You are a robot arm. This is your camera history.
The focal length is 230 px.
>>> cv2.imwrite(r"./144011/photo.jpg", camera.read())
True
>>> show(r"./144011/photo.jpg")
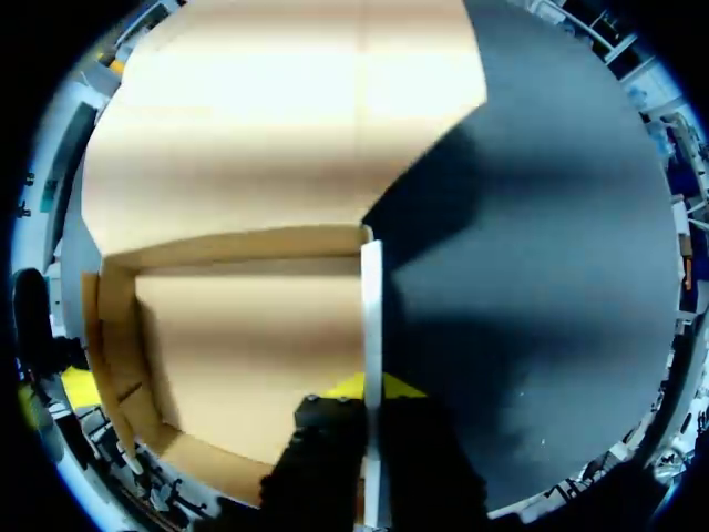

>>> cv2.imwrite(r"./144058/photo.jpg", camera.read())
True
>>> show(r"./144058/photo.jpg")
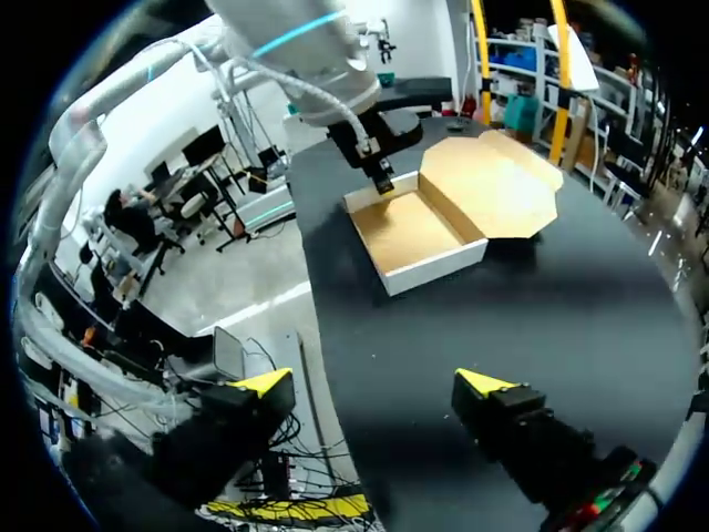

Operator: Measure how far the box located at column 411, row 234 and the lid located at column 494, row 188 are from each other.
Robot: 14.9 cm.
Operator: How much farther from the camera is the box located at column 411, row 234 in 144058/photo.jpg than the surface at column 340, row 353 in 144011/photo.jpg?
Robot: 23.4 cm.
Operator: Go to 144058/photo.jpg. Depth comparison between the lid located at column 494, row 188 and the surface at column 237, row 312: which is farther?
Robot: The surface at column 237, row 312.
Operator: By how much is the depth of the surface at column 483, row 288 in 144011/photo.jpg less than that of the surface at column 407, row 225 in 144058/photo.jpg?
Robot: 24.9 cm.
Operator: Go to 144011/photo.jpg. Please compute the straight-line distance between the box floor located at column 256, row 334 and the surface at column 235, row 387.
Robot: 4.2 cm.
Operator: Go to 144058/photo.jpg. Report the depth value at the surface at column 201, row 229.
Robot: 208.1 cm.
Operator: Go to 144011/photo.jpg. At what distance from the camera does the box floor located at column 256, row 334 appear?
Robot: 11.2 cm.
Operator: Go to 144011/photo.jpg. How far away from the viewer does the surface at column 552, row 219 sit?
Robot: 10.4 cm.
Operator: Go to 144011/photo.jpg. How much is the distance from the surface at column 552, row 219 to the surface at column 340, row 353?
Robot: 14.4 cm.
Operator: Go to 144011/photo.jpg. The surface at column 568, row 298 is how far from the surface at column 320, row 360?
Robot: 15.0 cm.
